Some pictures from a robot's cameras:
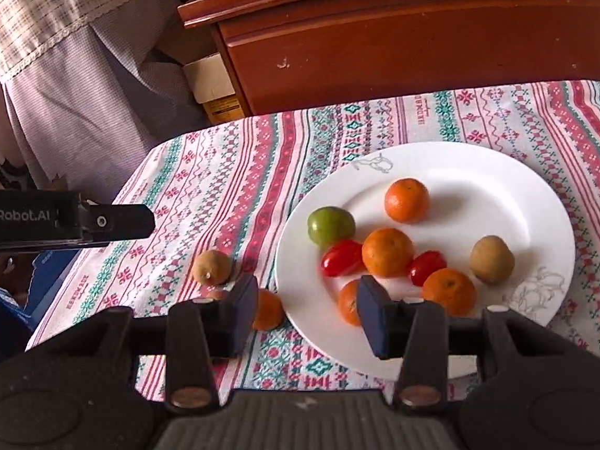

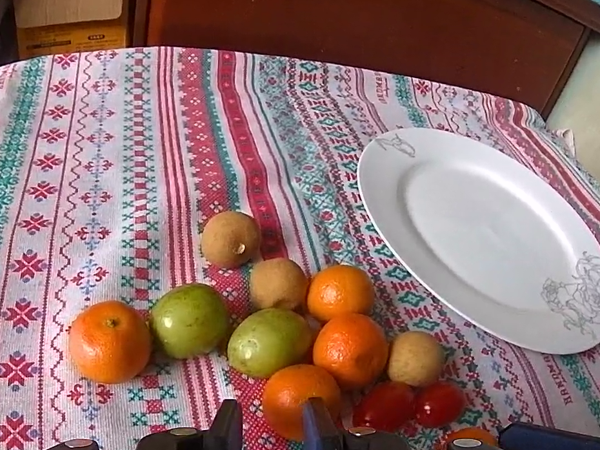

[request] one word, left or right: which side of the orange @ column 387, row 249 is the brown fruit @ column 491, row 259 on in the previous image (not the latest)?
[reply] right
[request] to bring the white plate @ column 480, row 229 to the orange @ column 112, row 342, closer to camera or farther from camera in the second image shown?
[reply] closer
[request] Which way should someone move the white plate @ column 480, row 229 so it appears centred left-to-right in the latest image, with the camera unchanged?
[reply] left
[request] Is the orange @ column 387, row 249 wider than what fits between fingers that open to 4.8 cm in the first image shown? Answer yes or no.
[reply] no
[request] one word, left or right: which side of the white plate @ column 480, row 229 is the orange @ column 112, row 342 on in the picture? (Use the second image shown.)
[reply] left
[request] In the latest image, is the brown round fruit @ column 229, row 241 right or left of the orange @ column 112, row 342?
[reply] right
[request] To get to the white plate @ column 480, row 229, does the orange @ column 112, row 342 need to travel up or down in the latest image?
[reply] up
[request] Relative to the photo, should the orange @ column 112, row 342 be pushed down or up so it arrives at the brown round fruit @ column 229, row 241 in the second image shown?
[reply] up
